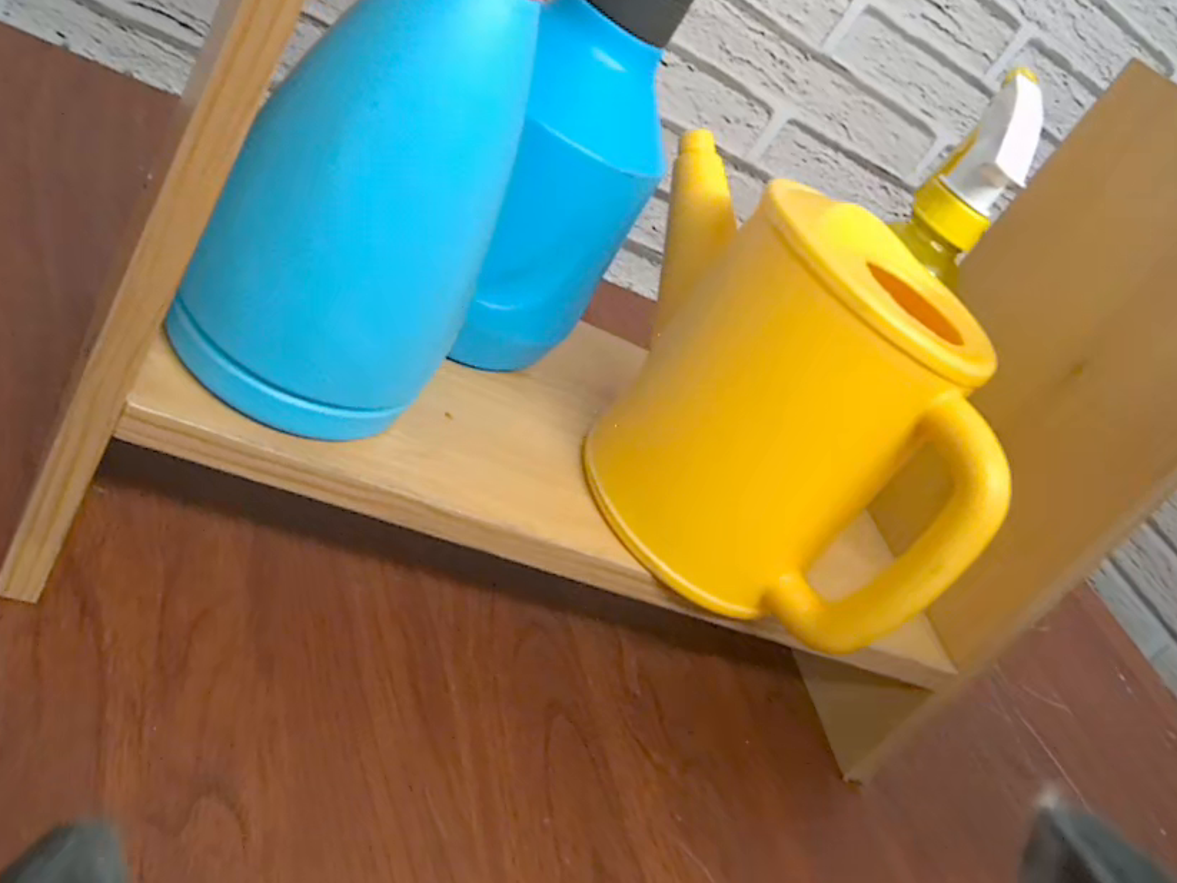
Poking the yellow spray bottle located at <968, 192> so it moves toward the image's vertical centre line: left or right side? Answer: right
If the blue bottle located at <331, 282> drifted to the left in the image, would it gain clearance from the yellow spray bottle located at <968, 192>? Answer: yes
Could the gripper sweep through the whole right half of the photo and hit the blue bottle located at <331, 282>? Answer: no
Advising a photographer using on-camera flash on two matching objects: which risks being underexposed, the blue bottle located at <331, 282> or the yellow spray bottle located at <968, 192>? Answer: the yellow spray bottle
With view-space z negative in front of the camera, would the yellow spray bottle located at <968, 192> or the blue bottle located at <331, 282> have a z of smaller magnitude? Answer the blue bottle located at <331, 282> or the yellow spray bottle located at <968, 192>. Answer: the blue bottle
